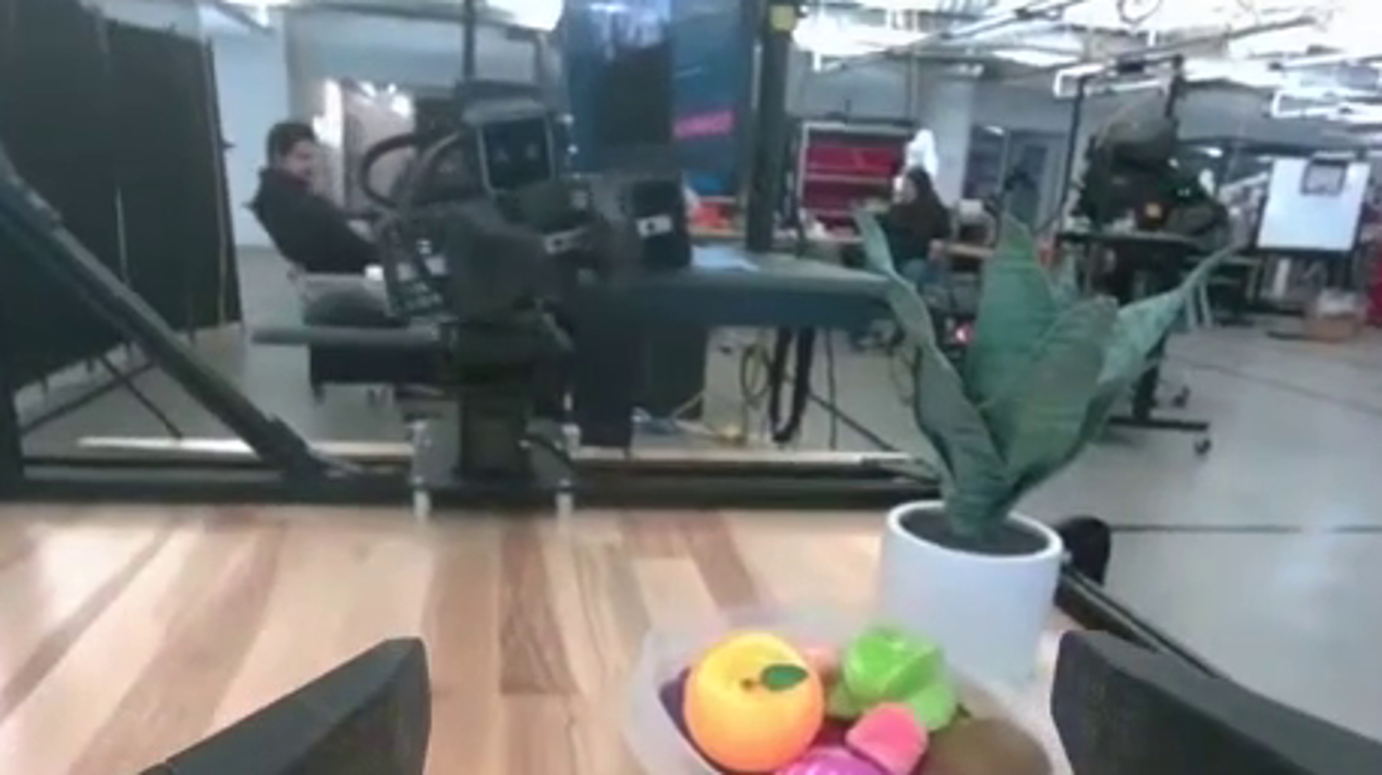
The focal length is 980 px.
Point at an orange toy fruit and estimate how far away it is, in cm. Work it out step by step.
Position in the image: (752, 692)
Endpoints: (703, 753), (801, 655)
Apparent size = sqrt((801 - 703)**2 + (753 - 655)**2) = 139 px
Real size ~ 5.1 cm
Distance = focal length * real size / apparent size = 980 * 5.1 / 139 = 36.0 cm
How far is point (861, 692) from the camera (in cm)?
38.6
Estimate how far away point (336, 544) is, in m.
0.65
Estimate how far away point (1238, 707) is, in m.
0.08
